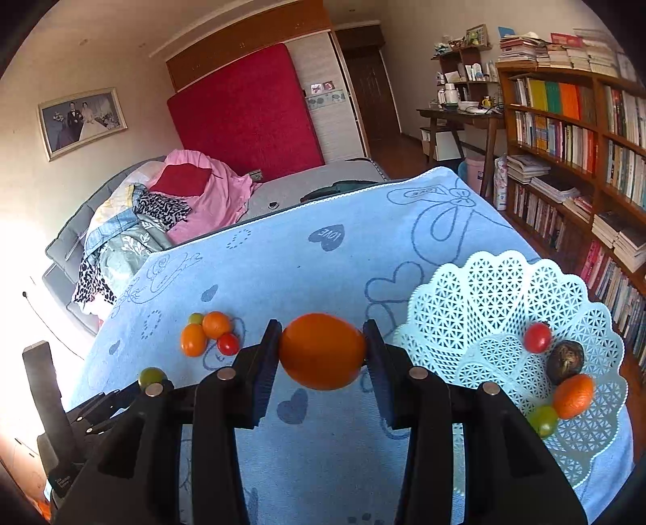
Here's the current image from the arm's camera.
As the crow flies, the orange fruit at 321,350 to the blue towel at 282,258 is 11.9 in.
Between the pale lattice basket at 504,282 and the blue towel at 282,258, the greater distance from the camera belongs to the blue towel.
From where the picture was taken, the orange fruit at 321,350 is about 4.0 in away.
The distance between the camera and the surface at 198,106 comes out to 98.6 in.
